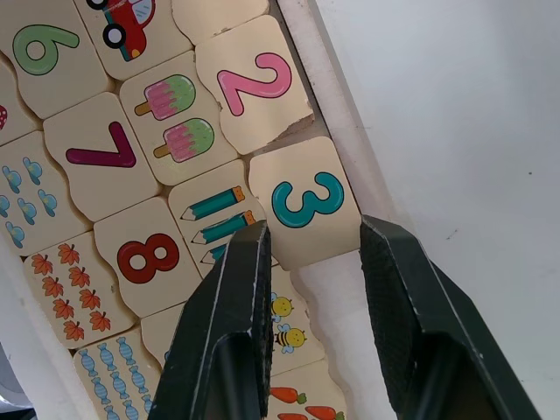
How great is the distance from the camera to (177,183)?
0.108m

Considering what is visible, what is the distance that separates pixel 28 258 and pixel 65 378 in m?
0.048

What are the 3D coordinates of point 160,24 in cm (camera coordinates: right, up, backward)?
(-3.6, 5.5, -10.1)

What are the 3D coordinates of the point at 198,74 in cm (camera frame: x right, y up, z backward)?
(-2.5, 4.0, -10.2)

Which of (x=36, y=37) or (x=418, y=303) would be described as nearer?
(x=418, y=303)

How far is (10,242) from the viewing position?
116 mm

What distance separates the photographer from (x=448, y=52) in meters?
0.102

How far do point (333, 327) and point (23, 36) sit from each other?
13.6cm

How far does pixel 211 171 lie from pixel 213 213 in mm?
14

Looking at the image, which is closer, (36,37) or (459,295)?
(459,295)

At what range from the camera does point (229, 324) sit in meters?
0.062

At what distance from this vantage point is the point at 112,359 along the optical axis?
0.120 m

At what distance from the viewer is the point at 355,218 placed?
3.78 inches

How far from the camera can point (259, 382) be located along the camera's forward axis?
0.068 metres

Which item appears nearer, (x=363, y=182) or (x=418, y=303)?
(x=418, y=303)

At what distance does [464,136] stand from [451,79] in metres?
0.018

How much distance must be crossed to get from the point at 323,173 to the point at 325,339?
5.8 centimetres

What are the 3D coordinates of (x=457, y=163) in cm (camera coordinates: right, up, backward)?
(5.6, 1.4, -10.7)

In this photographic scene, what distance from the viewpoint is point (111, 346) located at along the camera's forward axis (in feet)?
0.389

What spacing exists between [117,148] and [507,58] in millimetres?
123

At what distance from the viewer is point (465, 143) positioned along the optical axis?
0.348ft
